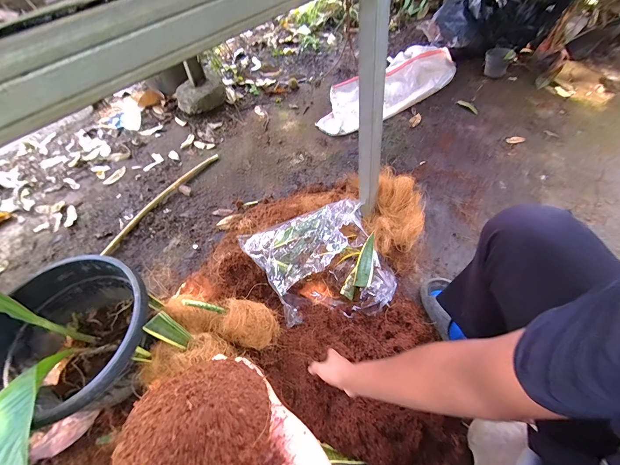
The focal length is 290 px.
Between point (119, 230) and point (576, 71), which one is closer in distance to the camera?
point (119, 230)

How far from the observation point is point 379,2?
0.543m

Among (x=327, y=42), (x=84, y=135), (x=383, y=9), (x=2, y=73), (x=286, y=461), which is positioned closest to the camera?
(x=286, y=461)

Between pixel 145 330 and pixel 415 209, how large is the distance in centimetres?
77.6

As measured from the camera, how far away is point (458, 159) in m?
1.156

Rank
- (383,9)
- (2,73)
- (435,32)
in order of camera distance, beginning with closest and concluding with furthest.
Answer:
(2,73) < (383,9) < (435,32)

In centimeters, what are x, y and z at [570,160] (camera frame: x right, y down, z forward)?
(99.1, -27.3, 111.8)

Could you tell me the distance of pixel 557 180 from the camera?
1.065 meters

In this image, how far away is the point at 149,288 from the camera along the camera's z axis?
2.950ft

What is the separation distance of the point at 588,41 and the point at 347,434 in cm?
229.6

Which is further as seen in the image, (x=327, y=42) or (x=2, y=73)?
(x=327, y=42)

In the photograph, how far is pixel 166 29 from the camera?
34.7 cm

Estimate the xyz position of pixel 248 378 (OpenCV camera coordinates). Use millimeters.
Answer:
(-45, 106, 213)

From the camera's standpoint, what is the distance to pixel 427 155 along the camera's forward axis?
116.4cm

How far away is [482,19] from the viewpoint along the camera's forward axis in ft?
4.947

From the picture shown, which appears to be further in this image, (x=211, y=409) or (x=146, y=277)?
(x=146, y=277)

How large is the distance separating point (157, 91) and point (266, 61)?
0.604 meters

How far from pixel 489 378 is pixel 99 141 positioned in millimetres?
1607

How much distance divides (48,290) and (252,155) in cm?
79.5

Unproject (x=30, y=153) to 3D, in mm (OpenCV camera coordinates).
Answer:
(-1241, -350, 1305)

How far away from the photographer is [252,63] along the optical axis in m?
1.649

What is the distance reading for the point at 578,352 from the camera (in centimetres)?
23.1

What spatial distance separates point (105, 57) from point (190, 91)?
1.156m
